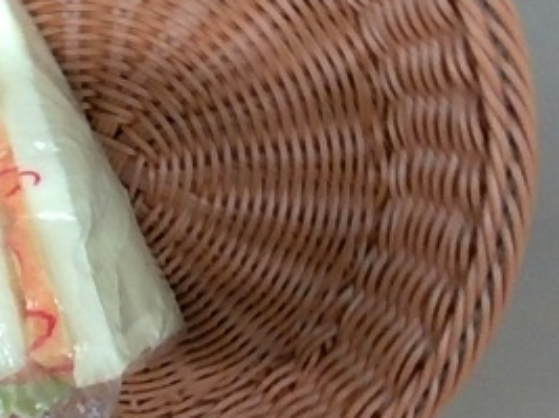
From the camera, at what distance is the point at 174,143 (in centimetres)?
30.0

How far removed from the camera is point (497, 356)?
0.353 metres

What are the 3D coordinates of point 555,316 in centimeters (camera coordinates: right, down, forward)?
(11.0, 4.4, 35.0)

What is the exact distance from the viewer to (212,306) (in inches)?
12.56

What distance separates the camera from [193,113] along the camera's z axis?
11.71 inches

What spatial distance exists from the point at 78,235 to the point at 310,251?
12.2 centimetres

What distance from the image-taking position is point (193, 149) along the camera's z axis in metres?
0.301

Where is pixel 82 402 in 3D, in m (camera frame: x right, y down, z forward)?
(-0.050, 0.049, 0.201)

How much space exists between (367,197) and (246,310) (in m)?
0.064

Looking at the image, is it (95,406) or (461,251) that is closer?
(95,406)

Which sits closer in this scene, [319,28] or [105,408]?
[105,408]

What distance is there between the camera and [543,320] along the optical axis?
350 millimetres

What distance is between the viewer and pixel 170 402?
33.0 cm

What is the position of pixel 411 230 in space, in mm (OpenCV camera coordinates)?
(46, 8, 303)

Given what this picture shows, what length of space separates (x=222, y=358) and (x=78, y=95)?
11.9 cm

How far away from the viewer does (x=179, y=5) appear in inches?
11.24

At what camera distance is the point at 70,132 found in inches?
9.21

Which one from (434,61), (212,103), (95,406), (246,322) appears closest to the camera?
(95,406)

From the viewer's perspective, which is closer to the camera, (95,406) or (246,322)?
(95,406)

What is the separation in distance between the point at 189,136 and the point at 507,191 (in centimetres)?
11.0

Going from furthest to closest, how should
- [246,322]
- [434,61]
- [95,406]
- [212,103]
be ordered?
[246,322] → [212,103] → [434,61] → [95,406]

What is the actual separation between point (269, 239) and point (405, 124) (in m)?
0.065

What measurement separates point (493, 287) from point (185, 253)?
0.110 meters
